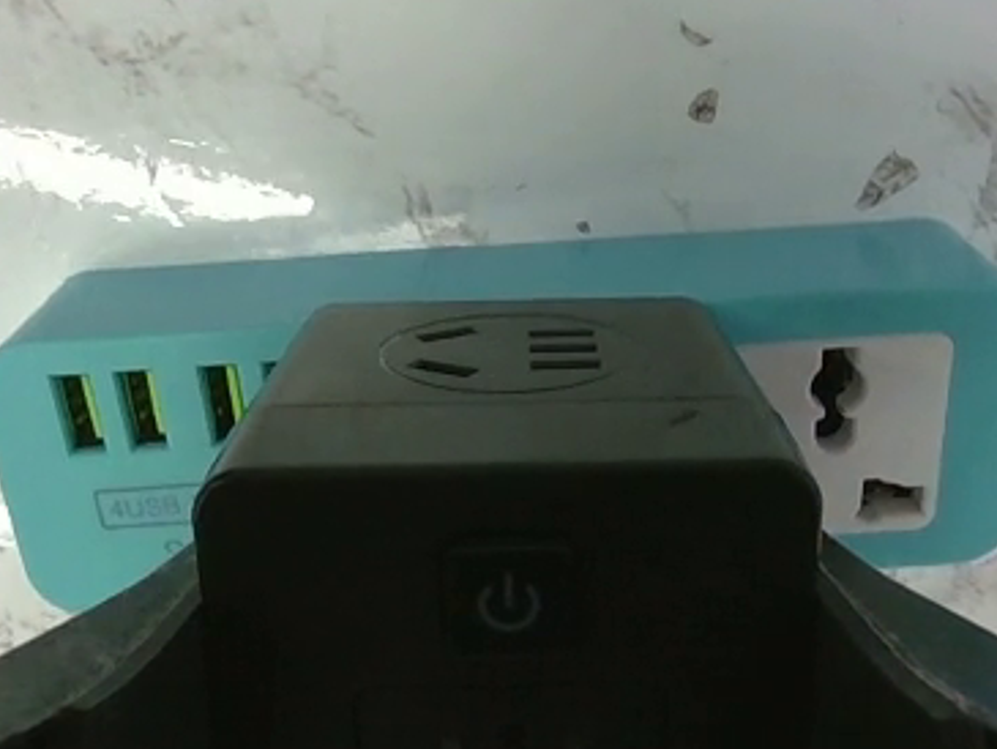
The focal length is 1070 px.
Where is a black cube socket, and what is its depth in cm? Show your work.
Position in the image: (506, 531)
Edge pixels: (208, 633), (811, 622)
Apparent span = sqrt((811 - 208)^2 + (633 - 622)^2) = 603 px
Actual span ≈ 5.9 cm
Distance = focal length * actual span / apparent span = 1070 * 5.9 / 603 = 10.5 cm
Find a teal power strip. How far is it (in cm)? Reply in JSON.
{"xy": [110, 400], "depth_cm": 15.7}
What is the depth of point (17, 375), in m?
0.154
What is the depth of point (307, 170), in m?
0.174
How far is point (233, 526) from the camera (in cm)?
10.1
